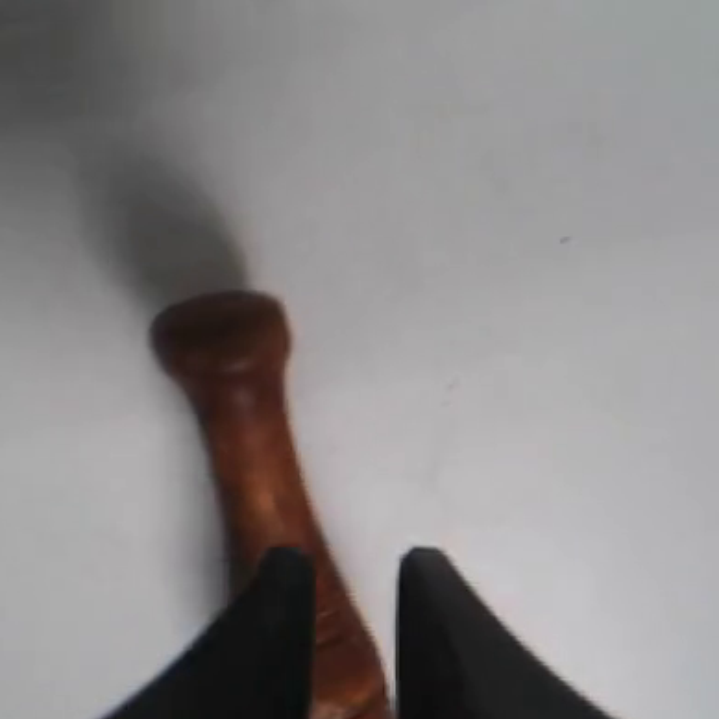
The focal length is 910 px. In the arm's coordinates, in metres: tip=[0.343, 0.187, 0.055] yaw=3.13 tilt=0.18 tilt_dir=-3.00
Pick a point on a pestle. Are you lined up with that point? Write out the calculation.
Pestle: at (239, 416)
Where the gripper would land: (303, 509)
Gap right in the picture ≈ -0.011 m
Gap up in the picture ≈ 0.018 m
Picture right, in the arm's axes = (cos(yaw), sin(yaw)) = (cos(3.13), sin(3.13)) = (-1.000, 0.012)
Picture up, in the arm's axes = (-sin(yaw), cos(yaw)) = (-0.012, -1.000)
Move = gap right * picture right + gap up * picture up = -0.011 * (-1.000, 0.012) + 0.018 * (-0.012, -1.000) = (0.011, -0.018) m
Goal = tip + move = (0.343, 0.187) + (0.011, -0.018) = (0.354, 0.169) m
Length of the move = sqrt(0.011^2 + (-0.018)^2) = 0.021 m
Lined up (within 0.02 m)? 0.021 >= 0.02, so no
